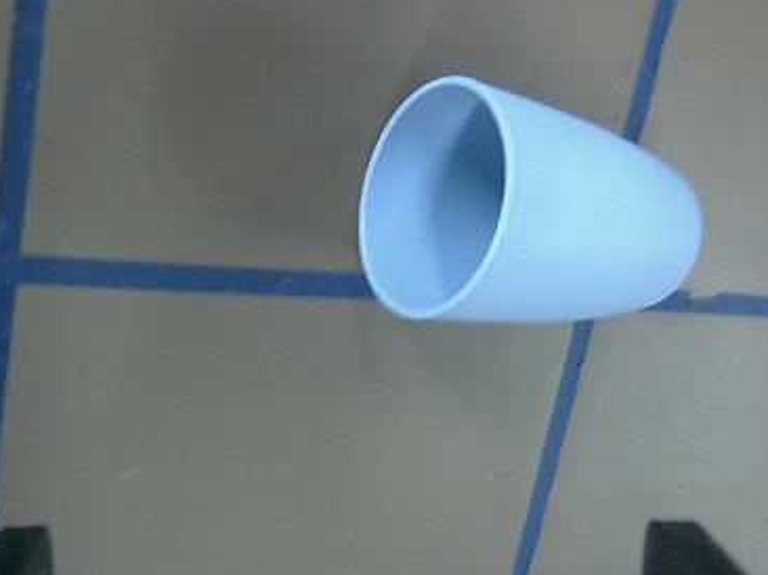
In real life, the cup near x=534, y=202 is about 12 centimetres long.
Side to side, the width of the cup near x=534, y=202 is about 7 centimetres.
Along the camera's viewing axis, the cup near x=534, y=202 is 29 centimetres out.
